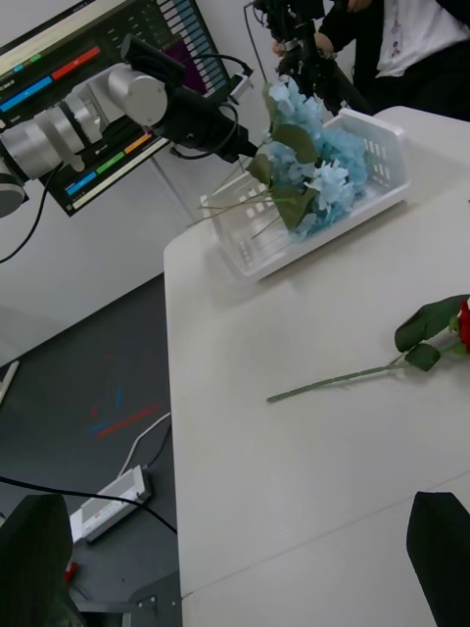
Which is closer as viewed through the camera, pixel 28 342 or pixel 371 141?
pixel 371 141

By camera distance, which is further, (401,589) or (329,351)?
(329,351)

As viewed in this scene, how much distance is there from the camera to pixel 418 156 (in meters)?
0.761

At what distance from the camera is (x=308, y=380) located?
51.7cm

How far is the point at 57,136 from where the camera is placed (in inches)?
21.69

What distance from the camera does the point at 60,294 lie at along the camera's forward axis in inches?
104.31

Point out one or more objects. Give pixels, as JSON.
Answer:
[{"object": "monitor", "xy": [108, 59]}]

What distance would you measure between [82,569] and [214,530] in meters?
1.282

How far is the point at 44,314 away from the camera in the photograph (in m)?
2.724

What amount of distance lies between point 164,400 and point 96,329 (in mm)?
1090

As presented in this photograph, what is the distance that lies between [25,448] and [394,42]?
2.496 metres

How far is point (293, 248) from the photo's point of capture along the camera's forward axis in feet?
2.243

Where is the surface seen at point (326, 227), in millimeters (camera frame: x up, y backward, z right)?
(153, -674, 169)

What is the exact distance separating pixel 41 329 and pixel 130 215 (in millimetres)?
1111

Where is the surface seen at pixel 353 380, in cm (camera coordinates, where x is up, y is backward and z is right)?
(-8.2, -48.1, 15.5)

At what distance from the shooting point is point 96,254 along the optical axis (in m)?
2.534

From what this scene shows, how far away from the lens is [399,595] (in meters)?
0.315
